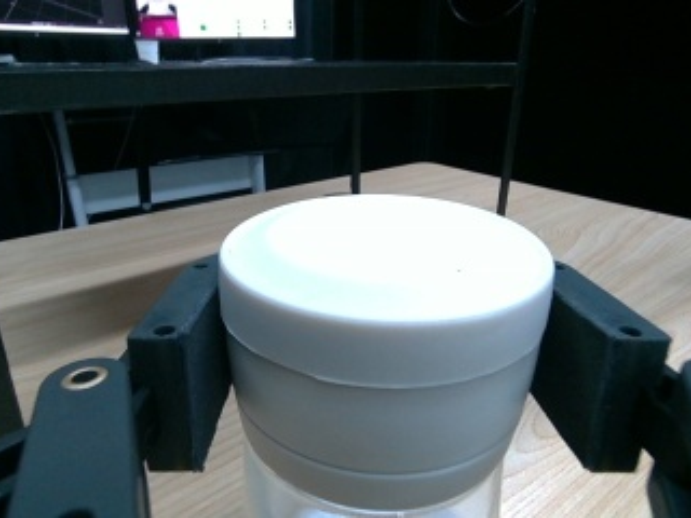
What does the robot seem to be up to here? It seems to be gripping a container by its white top.
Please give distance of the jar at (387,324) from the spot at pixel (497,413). The distance of the jar at (387,324) from the spot at pixel (497,413) is about 2.7 centimetres.
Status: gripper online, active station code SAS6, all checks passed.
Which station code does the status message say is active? SAS6
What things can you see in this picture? A lidded container, gripper jaws, a wooden tabletop, a dark shelf, screens
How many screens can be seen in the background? Two
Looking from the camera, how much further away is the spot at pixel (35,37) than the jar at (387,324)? From the viewpoint, the spot at pixel (35,37) is farther than the jar at (387,324) by approximately 147.3 centimetres.
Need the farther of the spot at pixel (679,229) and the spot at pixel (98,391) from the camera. In terms of distance to the camera, between the spot at pixel (679,229) and the spot at pixel (98,391) the larger belongs to the spot at pixel (679,229).
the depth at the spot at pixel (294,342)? The spot at pixel (294,342) sits 6.7 centimetres from the camera.
